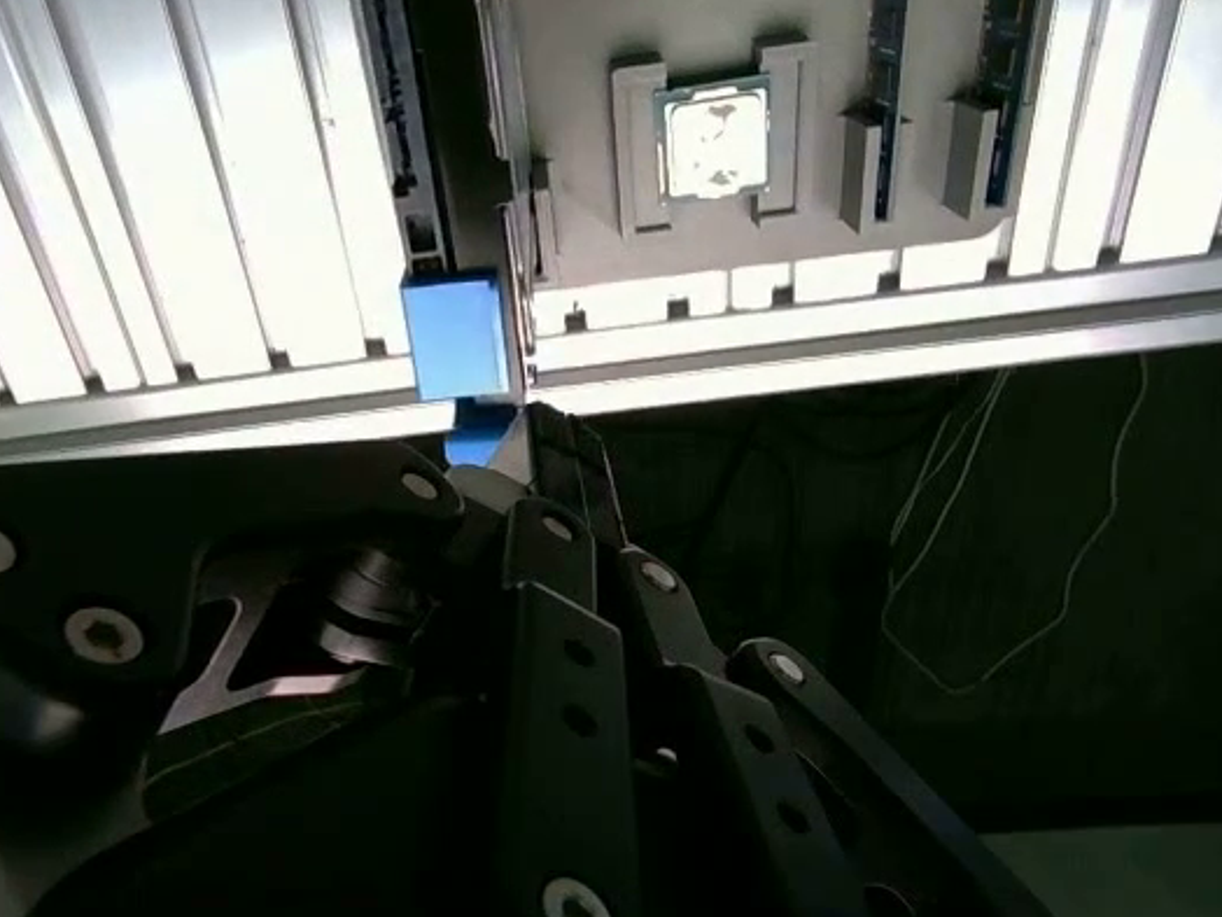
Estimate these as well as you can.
[request] Guess how far the processor chip is from the lens. Measure in cm. A rough figure will do. Tell me briefly.
[reply] About 30cm.
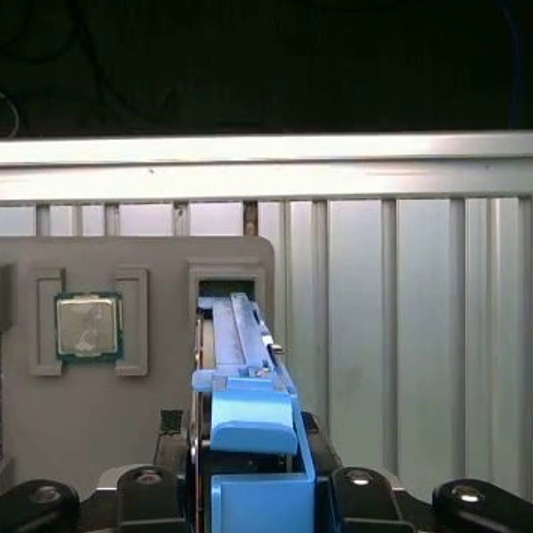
[request] Guess how far the processor chip is from the lens. Measure in cm. A rough figure will do. Tell me briefly.
[reply] About 32cm.
